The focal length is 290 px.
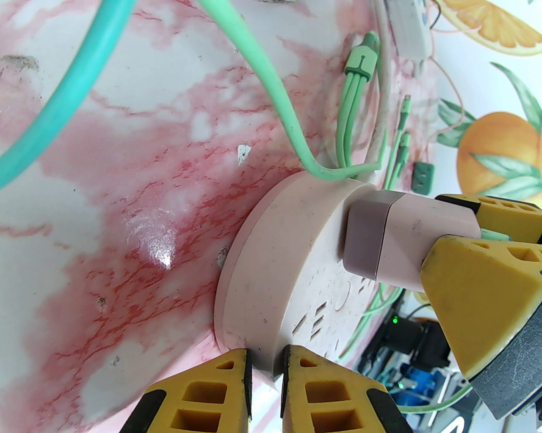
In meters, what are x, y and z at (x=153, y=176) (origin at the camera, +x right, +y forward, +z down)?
(-0.028, 0.069, -0.010)

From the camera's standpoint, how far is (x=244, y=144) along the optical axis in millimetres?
91

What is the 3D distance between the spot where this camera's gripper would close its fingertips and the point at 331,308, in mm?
37

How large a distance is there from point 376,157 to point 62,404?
0.210 meters

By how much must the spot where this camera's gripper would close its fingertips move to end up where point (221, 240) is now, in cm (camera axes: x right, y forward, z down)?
(-0.8, 0.2, -3.8)

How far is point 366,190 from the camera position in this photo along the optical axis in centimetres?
9.8

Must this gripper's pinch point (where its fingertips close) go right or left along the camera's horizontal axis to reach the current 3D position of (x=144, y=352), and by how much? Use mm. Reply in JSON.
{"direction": "left", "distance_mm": 33}

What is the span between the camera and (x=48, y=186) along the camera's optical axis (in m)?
0.048

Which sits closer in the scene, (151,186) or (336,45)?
(151,186)

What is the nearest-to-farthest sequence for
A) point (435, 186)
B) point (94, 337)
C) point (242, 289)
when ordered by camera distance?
point (94, 337)
point (242, 289)
point (435, 186)

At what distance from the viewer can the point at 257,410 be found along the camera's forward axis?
0.494 feet

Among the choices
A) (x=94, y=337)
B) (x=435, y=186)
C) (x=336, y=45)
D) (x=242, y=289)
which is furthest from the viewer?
(x=435, y=186)

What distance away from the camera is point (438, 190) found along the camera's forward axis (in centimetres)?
58.7

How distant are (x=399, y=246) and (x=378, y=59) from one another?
14.2 centimetres

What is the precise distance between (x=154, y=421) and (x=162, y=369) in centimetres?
4.0

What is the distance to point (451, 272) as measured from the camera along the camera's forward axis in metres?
0.063

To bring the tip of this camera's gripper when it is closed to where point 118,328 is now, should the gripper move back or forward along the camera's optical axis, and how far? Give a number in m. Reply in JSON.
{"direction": "back", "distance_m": 0.022}

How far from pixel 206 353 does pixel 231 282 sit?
0.037 meters

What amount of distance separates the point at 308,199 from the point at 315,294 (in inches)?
1.22

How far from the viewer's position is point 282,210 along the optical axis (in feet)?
0.299

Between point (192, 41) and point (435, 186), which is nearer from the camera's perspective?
point (192, 41)

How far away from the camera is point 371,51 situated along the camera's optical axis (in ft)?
0.429

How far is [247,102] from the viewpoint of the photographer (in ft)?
0.288

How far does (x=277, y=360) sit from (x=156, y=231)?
0.177 ft

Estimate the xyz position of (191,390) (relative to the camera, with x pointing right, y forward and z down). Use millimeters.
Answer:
(-19, 65, 47)

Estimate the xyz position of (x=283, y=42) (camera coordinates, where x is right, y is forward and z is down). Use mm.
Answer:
(8, 92, -66)

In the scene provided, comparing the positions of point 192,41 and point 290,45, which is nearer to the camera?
point 192,41
